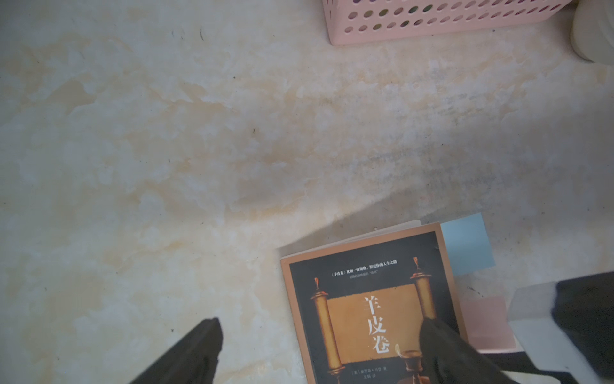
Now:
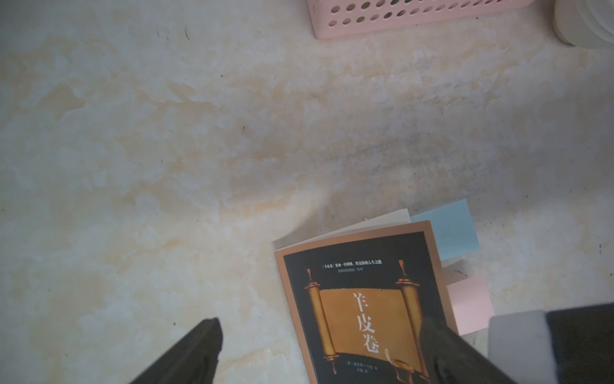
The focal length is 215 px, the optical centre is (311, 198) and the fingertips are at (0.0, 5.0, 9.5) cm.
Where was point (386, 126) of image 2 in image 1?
[399, 135]
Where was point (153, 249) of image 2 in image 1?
[155, 251]
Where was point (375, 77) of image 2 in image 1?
[389, 85]
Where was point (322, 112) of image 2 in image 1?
[335, 118]
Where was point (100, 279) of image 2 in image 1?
[98, 279]
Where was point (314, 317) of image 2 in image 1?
[319, 329]
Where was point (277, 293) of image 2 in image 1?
[281, 302]
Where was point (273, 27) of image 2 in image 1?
[288, 31]
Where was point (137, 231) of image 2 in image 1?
[139, 232]
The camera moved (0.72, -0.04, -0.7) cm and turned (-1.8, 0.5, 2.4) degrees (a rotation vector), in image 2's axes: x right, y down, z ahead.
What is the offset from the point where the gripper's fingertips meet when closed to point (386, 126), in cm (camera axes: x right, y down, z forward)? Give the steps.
Same point in image 1: (399, 135)
Lens distortion: small
Without the rotation = (399, 135) rotated by (1.8, -0.5, -2.4) degrees = (395, 124)
Parallax in x = 395 - 386 = 9 px, too small to triangulate
Estimated depth ~ 23.7 cm
Right of the camera ~ 8.3 cm
Down from the camera ~ -7.4 cm
From the fingertips = (right, down, depth) - fingertips = (8.3, -7.4, 23.7) - (0.0, 5.0, 9.5) = (8.3, -12.4, 14.2) cm
Between the fingers? no
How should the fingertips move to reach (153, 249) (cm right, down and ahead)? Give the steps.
Same point in image 1: (155, 251)
Lens distortion: small
Without the rotation = (155, 251) rotated by (1.8, -0.5, -2.4) degrees = (156, 251)
Parallax in x = 156 - 153 = 3 px, too small to triangulate
Estimated depth ~ 21.0 cm
Right of the camera ~ -15.5 cm
Down from the camera ~ 4.7 cm
From the fingertips = (right, down, depth) - fingertips = (-15.5, 4.7, 21.0) - (0.0, 5.0, 9.5) = (-15.5, -0.3, 11.5) cm
Between the fingers? no
